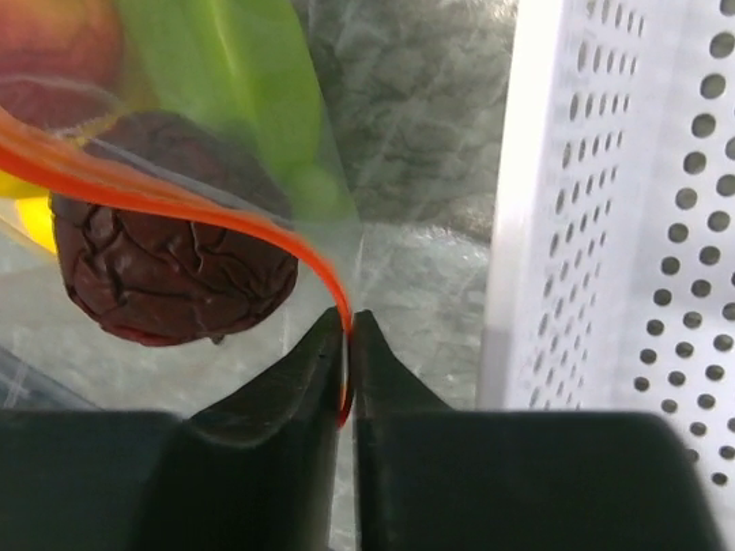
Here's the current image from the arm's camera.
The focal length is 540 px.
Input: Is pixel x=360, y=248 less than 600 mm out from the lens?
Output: yes
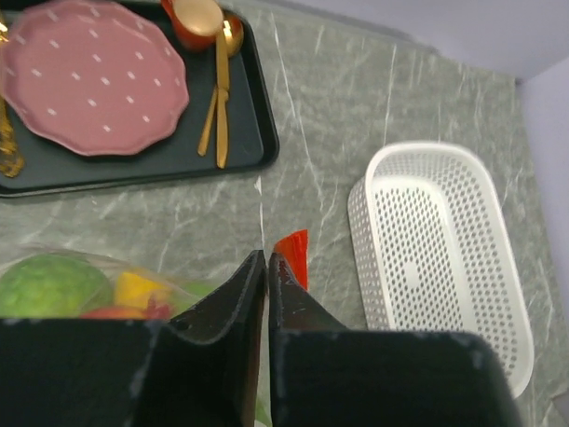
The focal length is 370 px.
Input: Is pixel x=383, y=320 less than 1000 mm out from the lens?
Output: yes
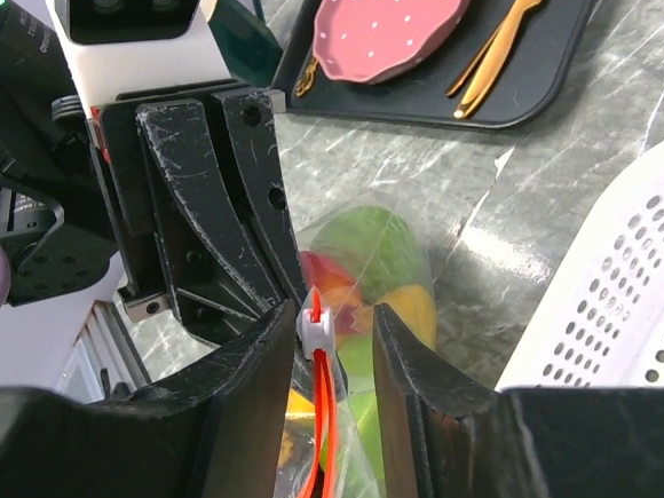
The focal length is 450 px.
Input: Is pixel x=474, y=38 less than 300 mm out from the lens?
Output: no
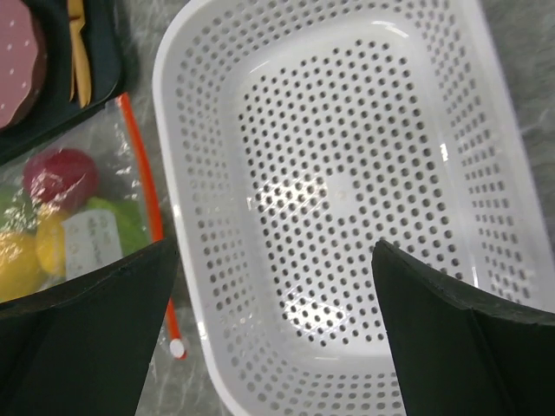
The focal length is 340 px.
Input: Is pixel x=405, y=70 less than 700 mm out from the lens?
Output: yes
